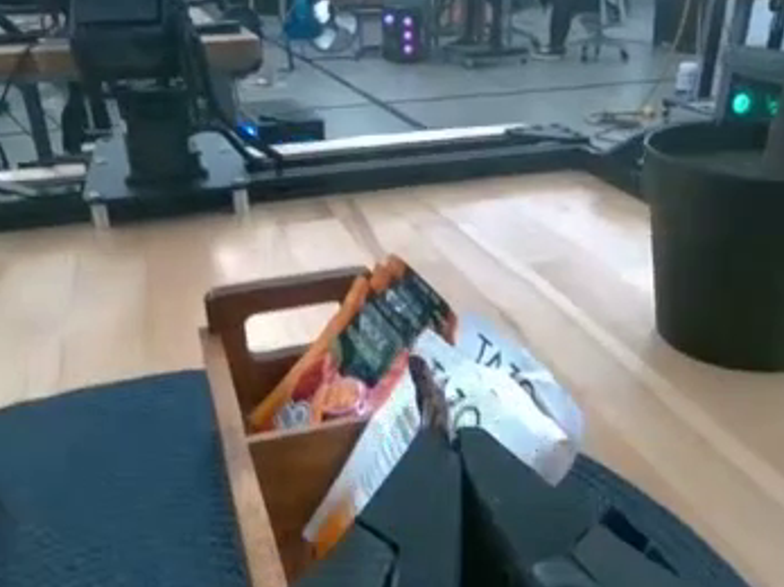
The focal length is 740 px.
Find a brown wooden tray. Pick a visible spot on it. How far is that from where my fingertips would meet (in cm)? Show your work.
Where the fingertips would meet: pixel (459, 473), depth ~ 10.9 cm
Brown wooden tray: pixel (283, 463), depth ~ 23.3 cm
Forward = object depth - fingertip depth = 23.3 - 10.9 = 12.4 cm
Right of the fingertips ~ -4.4 cm
Down from the fingertips ~ 1.8 cm
Straight-line distance = sqrt(forward**2 + right**2 + down**2) = sqrt(12.4**2 + (-4.4)**2 + 1.8**2) = 13.3 cm
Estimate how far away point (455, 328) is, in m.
0.238
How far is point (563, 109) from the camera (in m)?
4.190
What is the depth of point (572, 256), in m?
0.489
